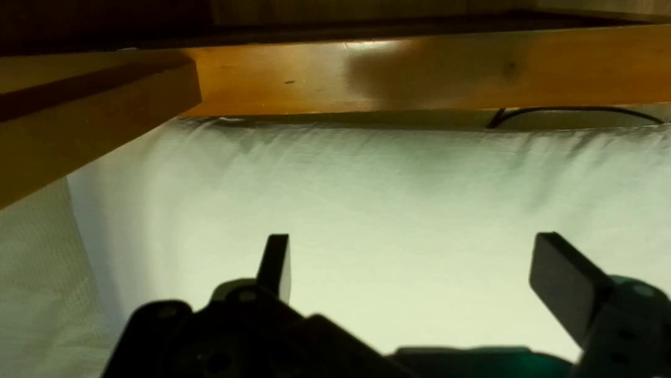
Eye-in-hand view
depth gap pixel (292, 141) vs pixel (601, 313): 13.5 in
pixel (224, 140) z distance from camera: 17.7 in
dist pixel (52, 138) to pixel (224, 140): 8.1 in
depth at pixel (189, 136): 18.1 in
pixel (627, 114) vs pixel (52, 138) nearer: Pixel (52, 138)
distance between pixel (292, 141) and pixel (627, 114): 14.3 in
